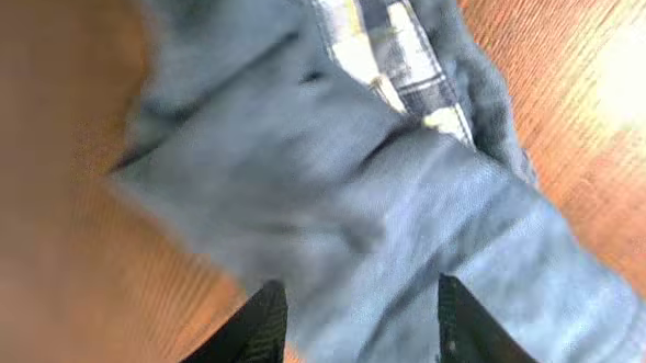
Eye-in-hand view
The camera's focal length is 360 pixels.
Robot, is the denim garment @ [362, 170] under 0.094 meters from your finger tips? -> Yes.
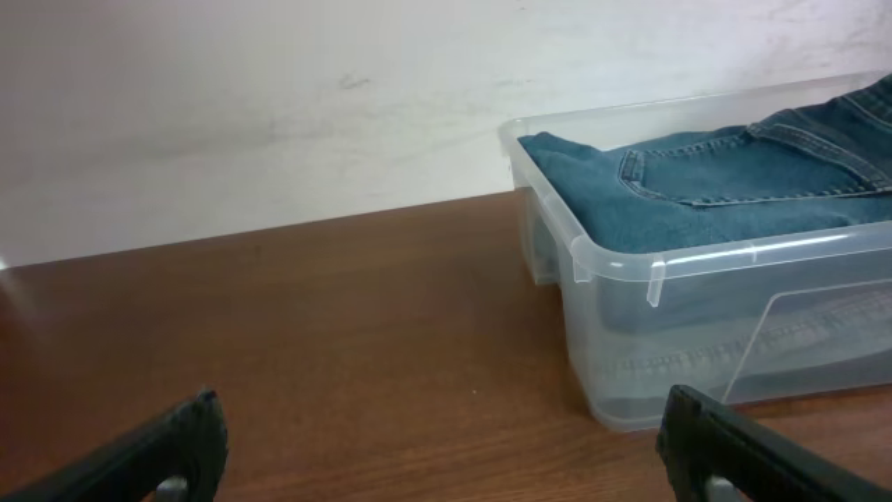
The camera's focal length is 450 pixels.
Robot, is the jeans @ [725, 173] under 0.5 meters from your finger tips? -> Yes.
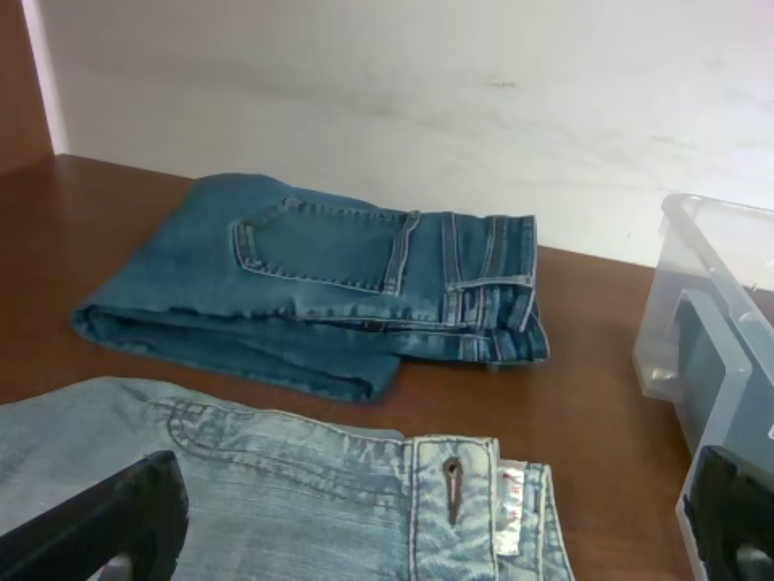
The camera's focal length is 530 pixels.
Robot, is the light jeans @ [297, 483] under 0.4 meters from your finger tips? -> Yes.
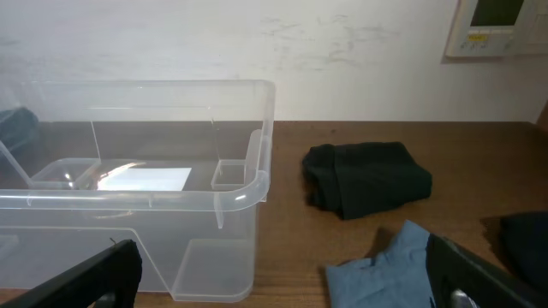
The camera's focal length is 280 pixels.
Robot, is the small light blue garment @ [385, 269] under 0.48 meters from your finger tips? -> Yes.
